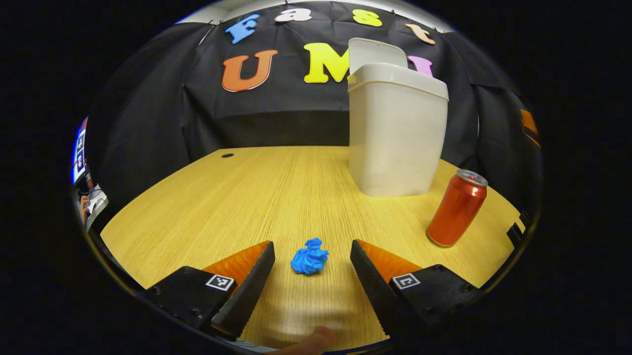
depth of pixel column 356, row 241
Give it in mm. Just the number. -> 139
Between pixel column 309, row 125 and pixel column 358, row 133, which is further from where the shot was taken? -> pixel column 309, row 125
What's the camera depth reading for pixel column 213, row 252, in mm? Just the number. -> 142
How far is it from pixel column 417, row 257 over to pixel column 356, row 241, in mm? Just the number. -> 88
